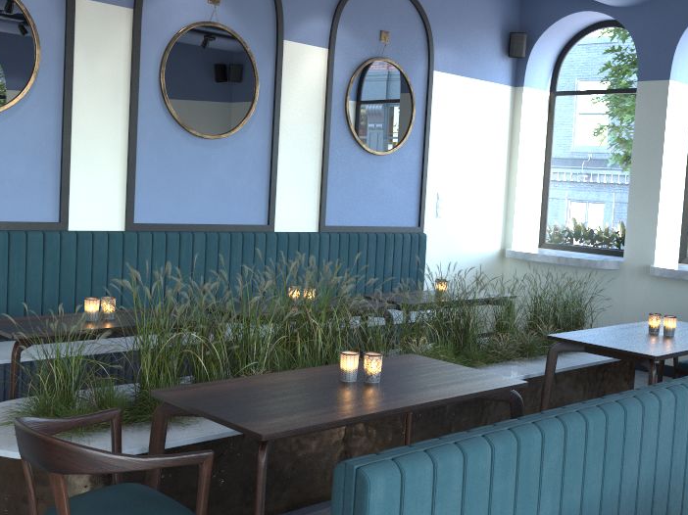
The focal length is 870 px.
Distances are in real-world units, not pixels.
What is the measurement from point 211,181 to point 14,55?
65.4 inches

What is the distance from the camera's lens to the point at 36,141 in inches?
223

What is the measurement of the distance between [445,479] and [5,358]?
147 inches

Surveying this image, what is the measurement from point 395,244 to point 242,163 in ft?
5.87

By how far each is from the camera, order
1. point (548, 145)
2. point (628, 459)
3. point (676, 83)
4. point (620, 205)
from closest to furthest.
point (628, 459)
point (676, 83)
point (620, 205)
point (548, 145)

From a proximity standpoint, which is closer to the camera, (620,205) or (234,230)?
(234,230)

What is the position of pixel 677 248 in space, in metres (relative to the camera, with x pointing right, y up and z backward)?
(3.18, 0.09, -8.14)

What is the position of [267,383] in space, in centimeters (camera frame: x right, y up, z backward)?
(-31, -50, -350)

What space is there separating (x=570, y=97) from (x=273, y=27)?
3.69m

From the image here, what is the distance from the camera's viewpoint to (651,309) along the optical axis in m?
7.89

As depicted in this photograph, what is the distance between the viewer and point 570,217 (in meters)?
9.08

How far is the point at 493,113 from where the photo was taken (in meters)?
8.78

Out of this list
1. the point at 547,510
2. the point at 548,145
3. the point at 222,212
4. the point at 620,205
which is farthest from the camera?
the point at 548,145

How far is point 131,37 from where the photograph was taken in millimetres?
6040

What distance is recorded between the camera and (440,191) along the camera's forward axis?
835 cm

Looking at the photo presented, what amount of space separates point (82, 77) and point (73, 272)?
4.25ft

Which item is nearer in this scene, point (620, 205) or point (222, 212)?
point (222, 212)

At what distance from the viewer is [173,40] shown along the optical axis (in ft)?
20.4

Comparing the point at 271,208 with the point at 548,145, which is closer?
the point at 271,208

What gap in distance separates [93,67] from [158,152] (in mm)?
737

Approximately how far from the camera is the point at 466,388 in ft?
11.8

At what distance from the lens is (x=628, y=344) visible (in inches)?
192

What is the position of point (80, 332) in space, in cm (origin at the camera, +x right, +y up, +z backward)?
(-120, -34, -403)
